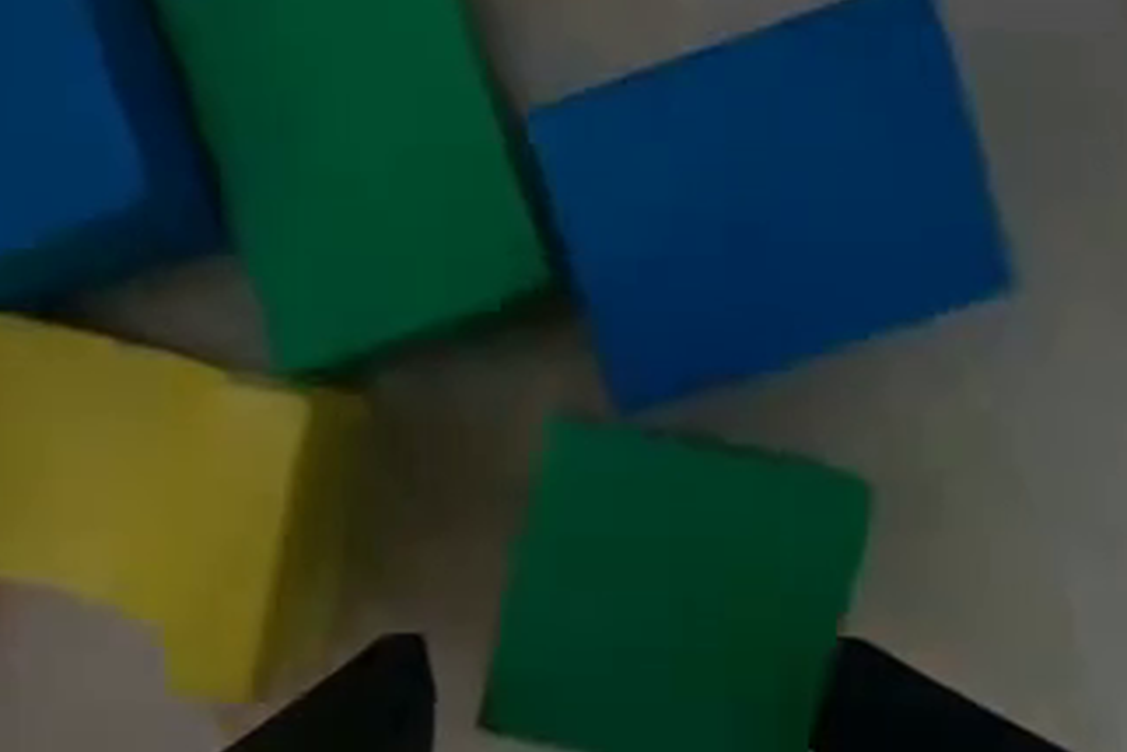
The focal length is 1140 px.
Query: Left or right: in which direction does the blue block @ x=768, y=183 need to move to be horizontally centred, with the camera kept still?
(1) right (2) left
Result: 2
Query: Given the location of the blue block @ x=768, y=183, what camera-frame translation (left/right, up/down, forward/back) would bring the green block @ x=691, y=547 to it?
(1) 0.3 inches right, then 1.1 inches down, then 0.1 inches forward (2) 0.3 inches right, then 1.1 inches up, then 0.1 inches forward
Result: 2
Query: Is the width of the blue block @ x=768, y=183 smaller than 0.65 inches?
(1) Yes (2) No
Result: 2
